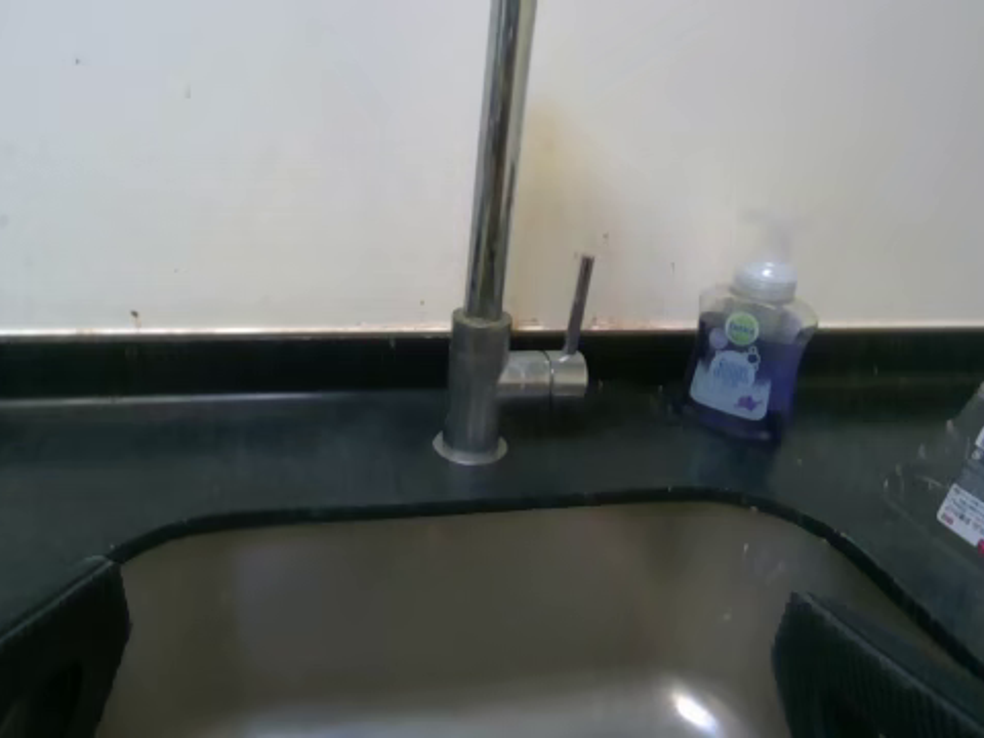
Prompt: If this photo were printed and then turned round through a half circle, which side would the soap bottle @ [755, 324] be on, right or left?
Response: left

Prompt: If the image were wrongly displayed as its mirror image, which way would one look from the faucet to find the soap bottle @ [755, 324], left or right?
Response: left

